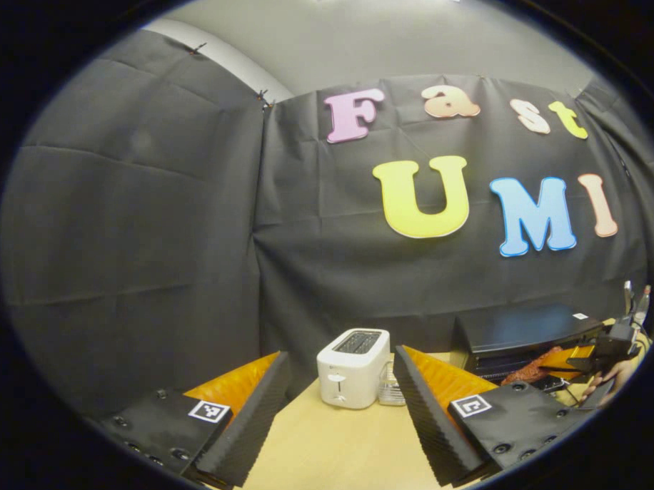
Camera distance of pixel <455, 269>? Reply in plain English.
The estimated depth of pixel <455, 269> from the camera is 68 centimeters.
How long would a straight line from pixel <455, 269> to pixel <193, 368> be? Reply in plain English.
The estimated distance from pixel <193, 368> to pixel <455, 269> is 94 centimeters.
Can you tell how far pixel <193, 368> is from the camera? Reply in plain English.
The range from the camera to pixel <193, 368> is 53 centimeters.
